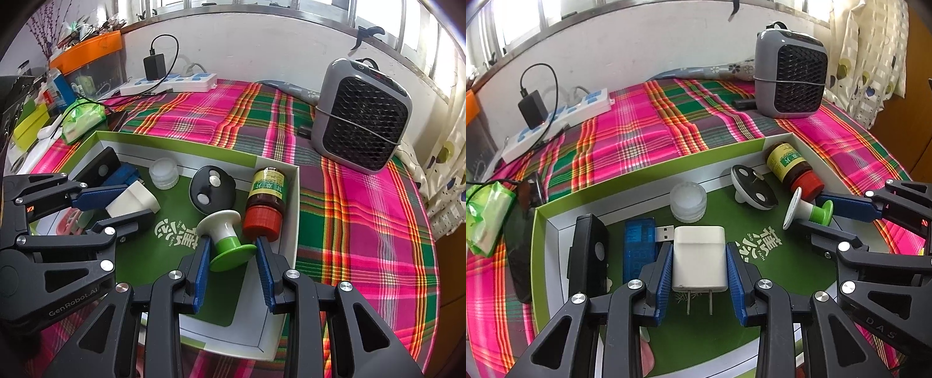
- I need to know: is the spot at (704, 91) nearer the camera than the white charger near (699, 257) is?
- nope
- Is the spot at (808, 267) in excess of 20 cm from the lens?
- nope
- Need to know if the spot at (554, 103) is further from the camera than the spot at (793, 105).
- yep
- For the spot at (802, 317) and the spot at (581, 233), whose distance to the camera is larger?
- From the camera's viewpoint, the farther of the spot at (802, 317) and the spot at (581, 233) is the spot at (581, 233).
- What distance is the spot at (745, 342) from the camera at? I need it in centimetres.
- From the viewpoint of this photo, the spot at (745, 342) is 8.7 cm away.
